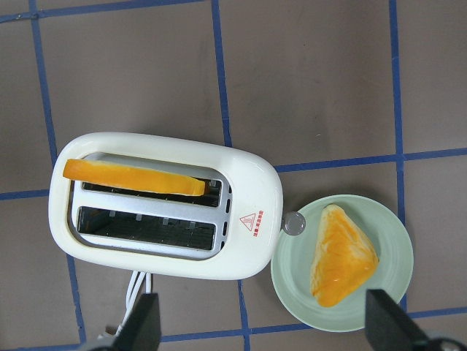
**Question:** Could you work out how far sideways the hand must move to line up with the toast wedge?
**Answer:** Just about 12.7 cm right.

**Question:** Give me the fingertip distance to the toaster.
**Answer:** Roughly 16.3 cm.

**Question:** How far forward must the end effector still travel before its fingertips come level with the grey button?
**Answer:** Around 18.0 cm to go.

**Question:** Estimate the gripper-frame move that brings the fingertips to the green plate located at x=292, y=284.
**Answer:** The fingertips will meet the green plate located at x=292, y=284 after a gripper-frame move of 7.1 cm right, 13.6 cm down and 31.9 cm forward.

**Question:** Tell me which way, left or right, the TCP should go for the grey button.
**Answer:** right

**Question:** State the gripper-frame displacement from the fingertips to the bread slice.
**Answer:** The move is 8.2 cm left, 4.7 cm up and 8.3 cm forward.

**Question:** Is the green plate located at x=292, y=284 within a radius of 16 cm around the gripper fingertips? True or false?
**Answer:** False.

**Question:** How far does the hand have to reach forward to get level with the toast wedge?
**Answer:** About 27.6 cm, forward only.

